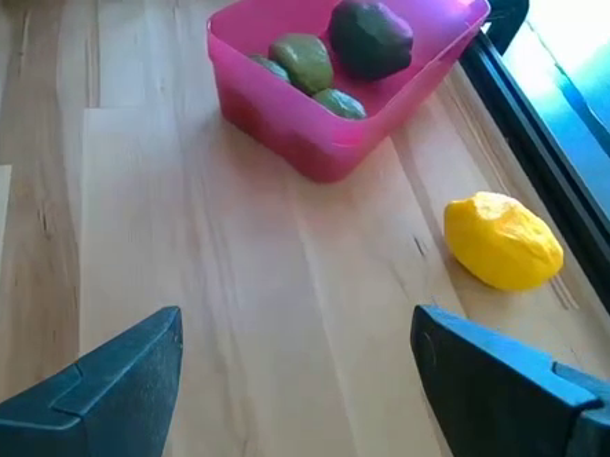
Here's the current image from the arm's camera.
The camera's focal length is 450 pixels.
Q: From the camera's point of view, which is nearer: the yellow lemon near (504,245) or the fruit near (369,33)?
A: Should be the yellow lemon.
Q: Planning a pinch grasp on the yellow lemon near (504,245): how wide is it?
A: Probably around 4.6 cm.
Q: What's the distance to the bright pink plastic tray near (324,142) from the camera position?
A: Approximately 26.9 cm.
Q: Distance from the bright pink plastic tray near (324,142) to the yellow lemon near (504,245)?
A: approx 11.8 cm
